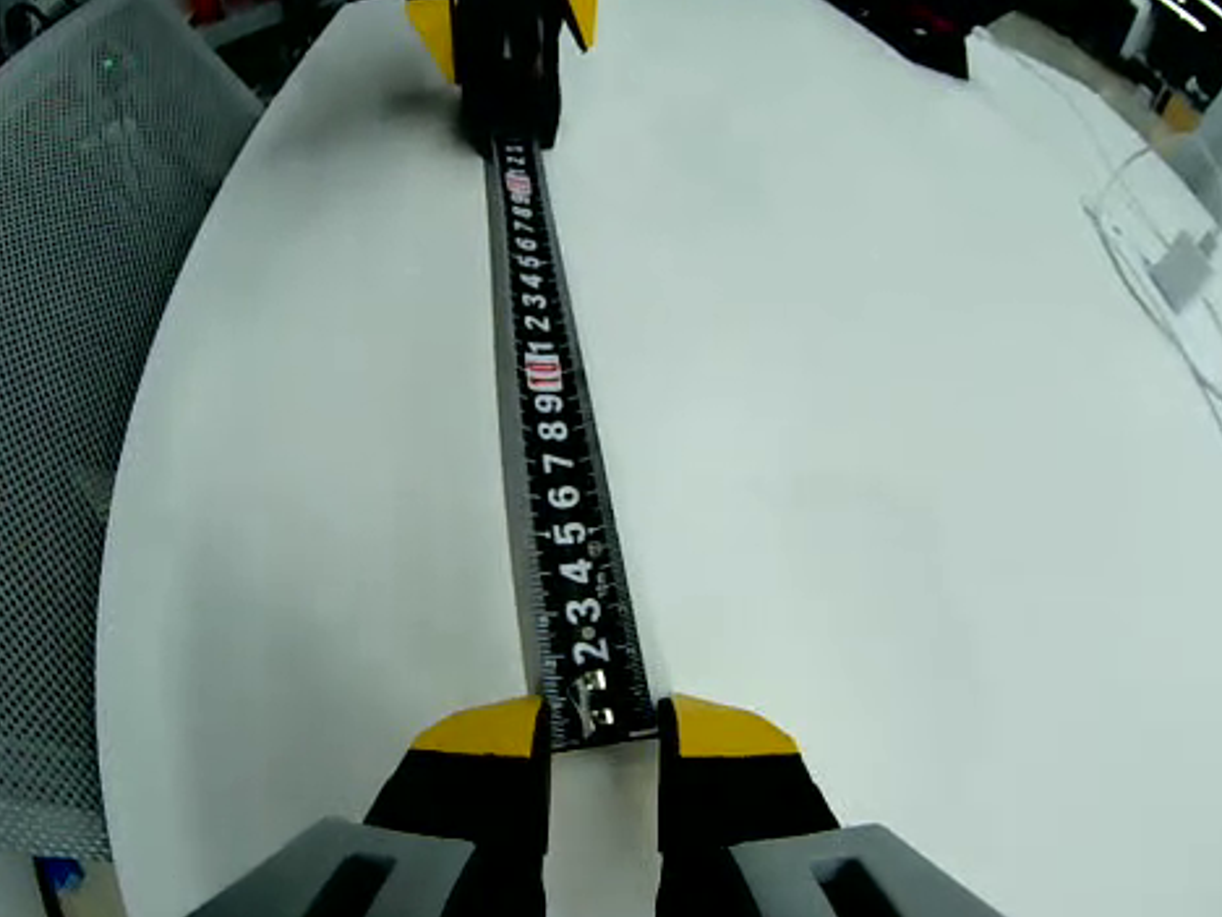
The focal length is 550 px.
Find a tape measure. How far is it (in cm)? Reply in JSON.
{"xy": [565, 544], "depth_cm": 14.0}
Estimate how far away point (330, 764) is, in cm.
11.4
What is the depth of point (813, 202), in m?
0.229
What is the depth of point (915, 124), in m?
0.288
